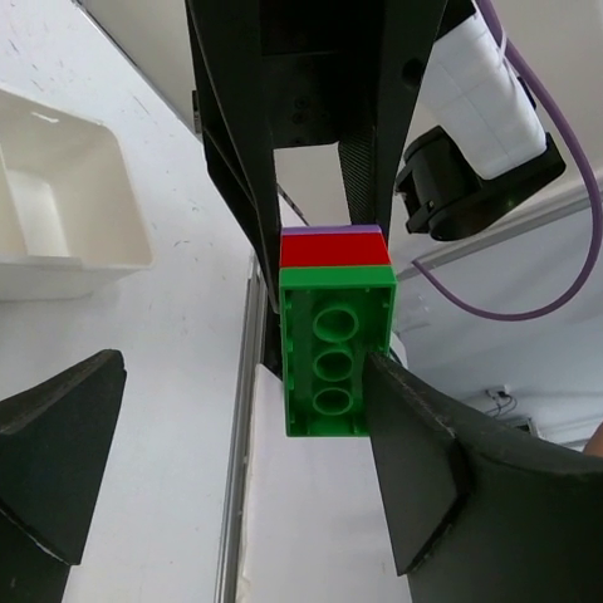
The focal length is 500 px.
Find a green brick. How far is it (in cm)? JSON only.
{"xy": [336, 308], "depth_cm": 13.9}
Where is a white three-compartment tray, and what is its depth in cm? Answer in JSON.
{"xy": [0, 195], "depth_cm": 36.8}
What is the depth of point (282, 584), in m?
0.555
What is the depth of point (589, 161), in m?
0.877
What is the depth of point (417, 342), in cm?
138.6
